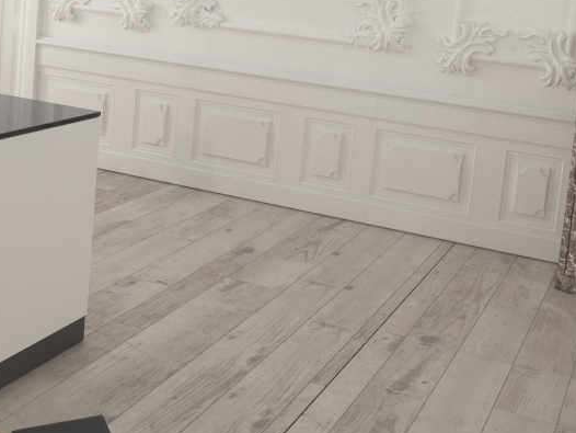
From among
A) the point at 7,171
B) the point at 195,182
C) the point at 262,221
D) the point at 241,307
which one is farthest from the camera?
the point at 195,182

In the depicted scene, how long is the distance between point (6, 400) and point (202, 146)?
2.95m

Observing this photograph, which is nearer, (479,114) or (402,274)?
(402,274)

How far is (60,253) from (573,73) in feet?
9.54

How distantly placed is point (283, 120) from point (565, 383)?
8.10 ft

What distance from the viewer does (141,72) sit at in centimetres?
604

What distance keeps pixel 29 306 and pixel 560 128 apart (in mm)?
3027

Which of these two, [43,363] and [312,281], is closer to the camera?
[43,363]

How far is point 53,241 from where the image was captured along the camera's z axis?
3422 mm

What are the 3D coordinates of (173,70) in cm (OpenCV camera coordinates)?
(-71, -90, 595)

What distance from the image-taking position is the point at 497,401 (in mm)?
3659

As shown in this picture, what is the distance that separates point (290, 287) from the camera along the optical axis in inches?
179

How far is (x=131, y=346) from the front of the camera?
12.3 feet

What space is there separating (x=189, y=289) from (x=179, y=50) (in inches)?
80.8

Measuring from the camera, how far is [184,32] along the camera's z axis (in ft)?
19.3

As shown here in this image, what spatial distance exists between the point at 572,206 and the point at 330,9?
68.5 inches

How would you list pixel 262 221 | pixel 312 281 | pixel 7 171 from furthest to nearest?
pixel 262 221 > pixel 312 281 > pixel 7 171

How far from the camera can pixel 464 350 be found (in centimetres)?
408

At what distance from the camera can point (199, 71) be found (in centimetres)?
588

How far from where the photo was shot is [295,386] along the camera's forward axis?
360 centimetres

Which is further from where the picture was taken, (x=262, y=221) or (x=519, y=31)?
(x=262, y=221)

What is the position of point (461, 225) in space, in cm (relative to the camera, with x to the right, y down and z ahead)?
(96, 4, 548)

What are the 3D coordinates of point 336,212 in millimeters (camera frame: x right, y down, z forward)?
(283, -30, 5743)
